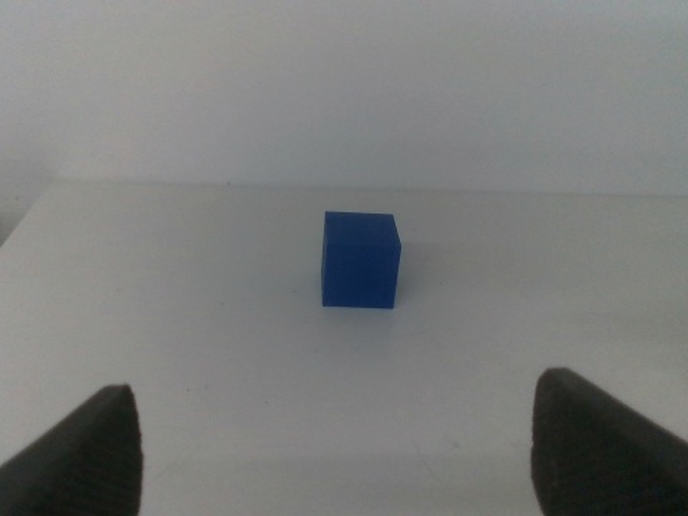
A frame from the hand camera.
Ignore everything else; how wide is the blue cube?
=> Approximately 5.2 centimetres.
